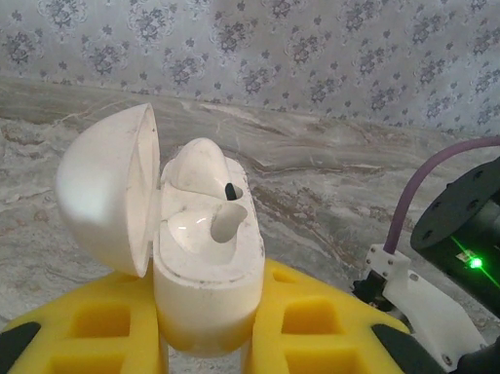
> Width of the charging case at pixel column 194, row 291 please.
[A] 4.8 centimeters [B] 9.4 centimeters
A
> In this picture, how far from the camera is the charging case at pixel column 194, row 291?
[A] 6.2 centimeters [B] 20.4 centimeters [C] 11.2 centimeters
A
